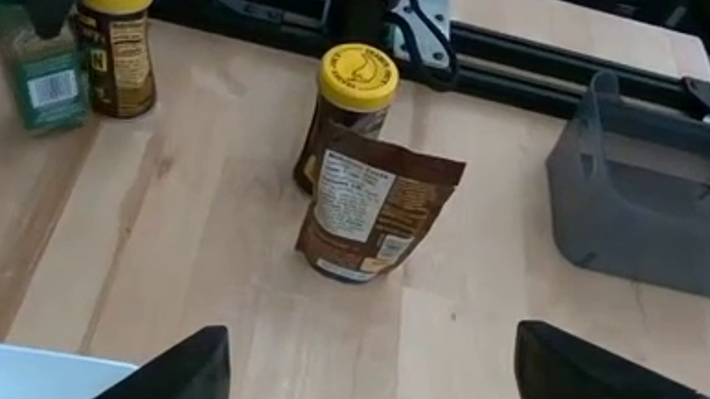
Prompt: camera frame: the location of the yellow-lidded jar located at x=359, y=72 relative to the brown packet located at x=385, y=188, as left/right, up/down, forward/back distances?
Options: left by 12 mm, up by 73 mm, forward by 28 mm | left by 12 mm, down by 73 mm, forward by 28 mm
Response: left by 12 mm, up by 73 mm, forward by 28 mm

Prompt: Would the gripper, opening to 100 mm, be wide enough for the brown packet?
Options: Yes | No
Response: Yes

